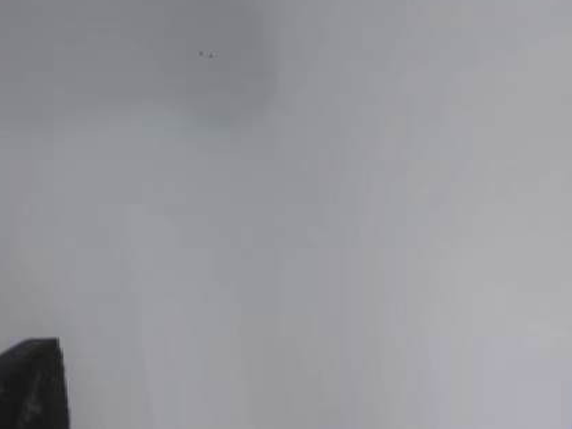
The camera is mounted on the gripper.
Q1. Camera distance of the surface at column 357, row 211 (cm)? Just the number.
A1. 29.2

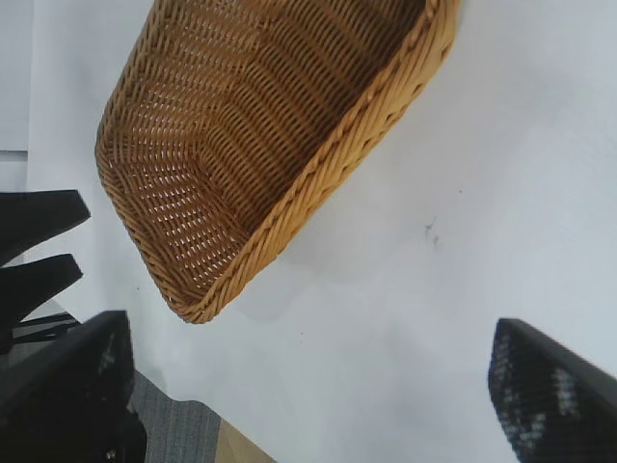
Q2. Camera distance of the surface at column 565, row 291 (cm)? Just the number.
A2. 26.5

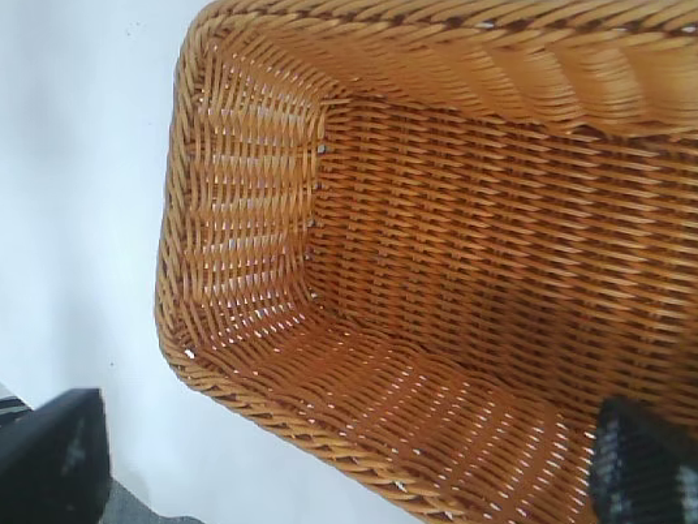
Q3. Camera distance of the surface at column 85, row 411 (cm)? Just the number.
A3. 10.9

